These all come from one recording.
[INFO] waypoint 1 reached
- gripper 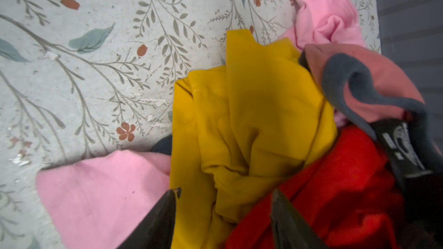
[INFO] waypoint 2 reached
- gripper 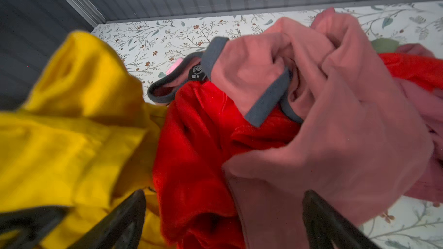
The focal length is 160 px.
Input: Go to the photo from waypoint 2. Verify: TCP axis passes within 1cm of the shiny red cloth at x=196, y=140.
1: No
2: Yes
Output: 1
